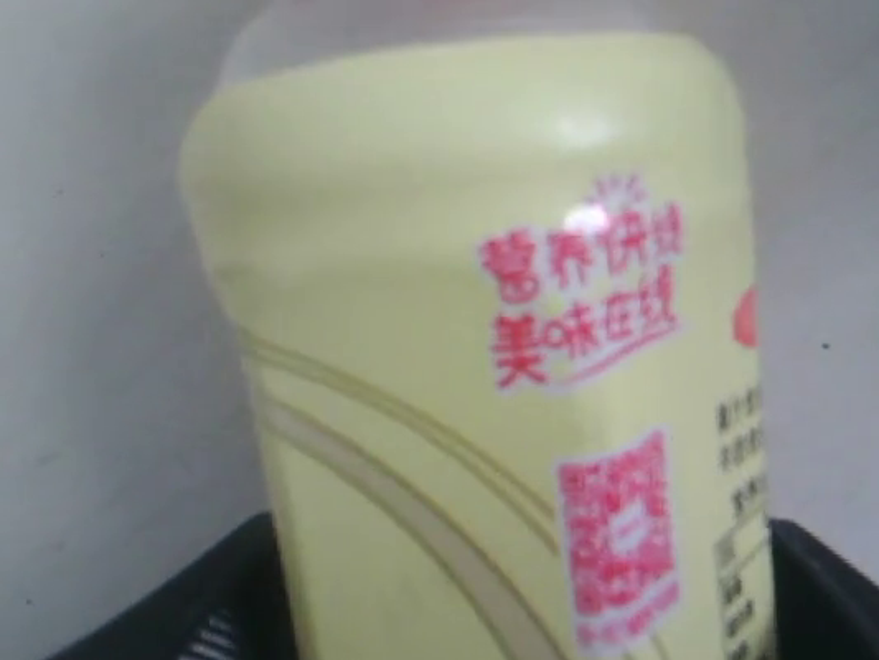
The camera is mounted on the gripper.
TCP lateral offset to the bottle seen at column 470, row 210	0.6 cm to the left.
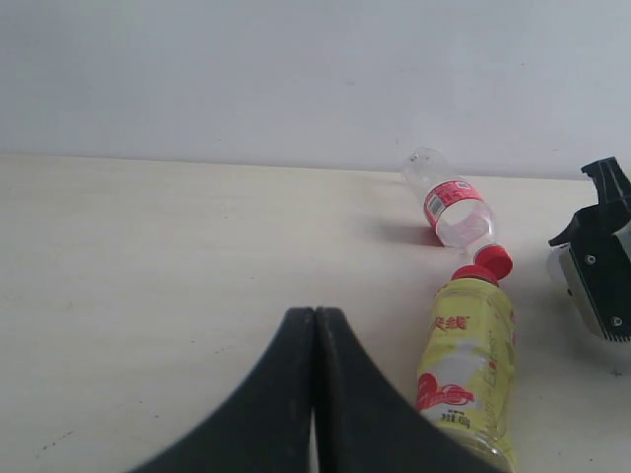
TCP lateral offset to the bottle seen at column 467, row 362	9.6 cm to the right.
